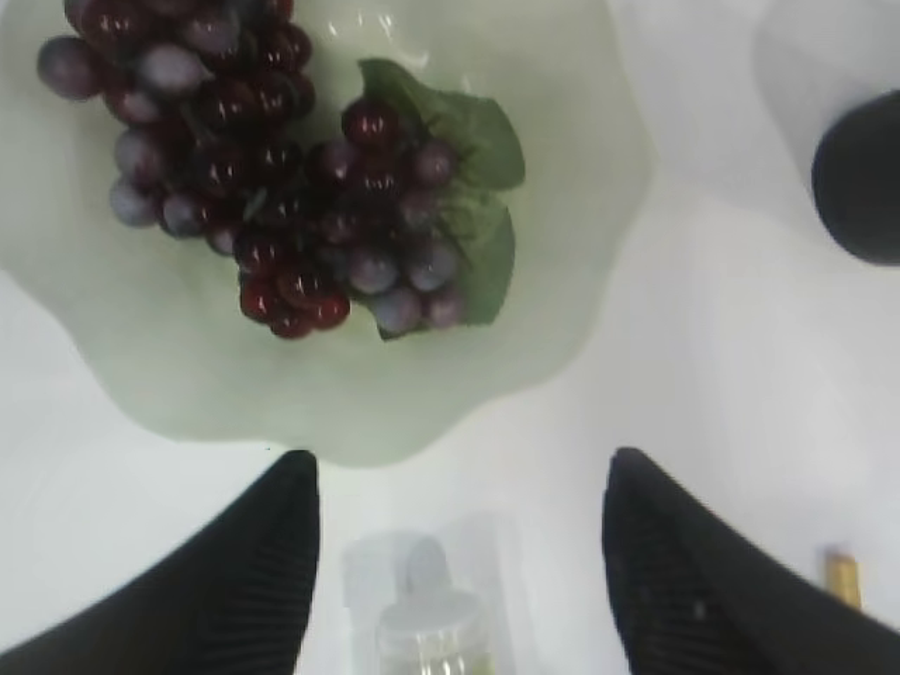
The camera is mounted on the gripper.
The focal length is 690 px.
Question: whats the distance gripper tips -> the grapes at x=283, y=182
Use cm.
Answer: 14.8 cm

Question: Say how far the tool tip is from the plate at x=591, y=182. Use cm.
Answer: 17.5 cm

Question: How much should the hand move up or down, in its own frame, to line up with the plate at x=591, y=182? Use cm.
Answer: up by 2.5 cm

